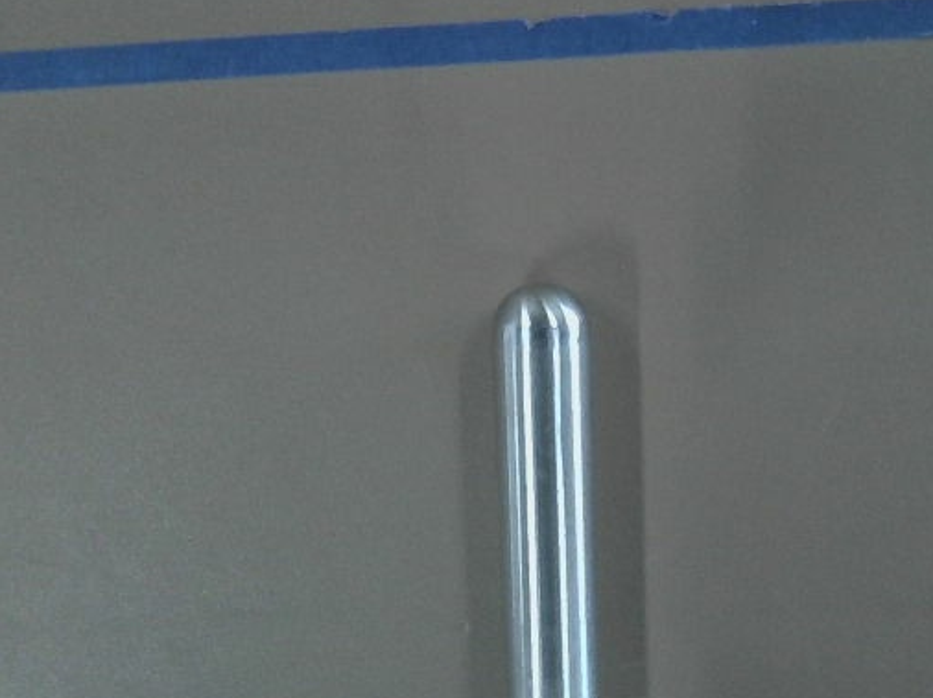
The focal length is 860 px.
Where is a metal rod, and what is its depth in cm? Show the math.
Position in the image: (541, 317)
Edges: (507, 515), (590, 513)
Size in pixels = √((590 − 507)² + (515 − 513)²) = 83 px
Physical size ≈ 2.1 cm
Distance from the camera = focal length × physical size ÷ size in pixels = 860 × 2.1 ÷ 83 = 21.8 cm
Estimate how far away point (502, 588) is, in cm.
23.7
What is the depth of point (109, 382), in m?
0.231
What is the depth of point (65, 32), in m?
0.212
